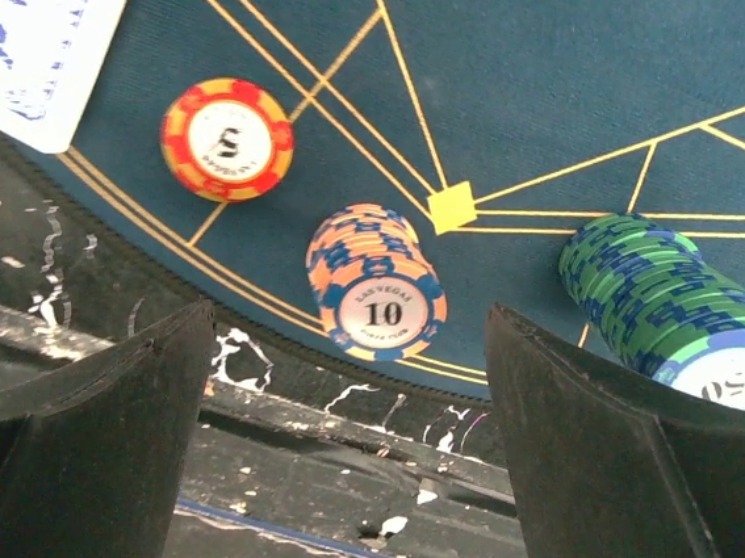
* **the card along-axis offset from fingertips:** 6 centimeters
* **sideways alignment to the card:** left: 9 centimeters
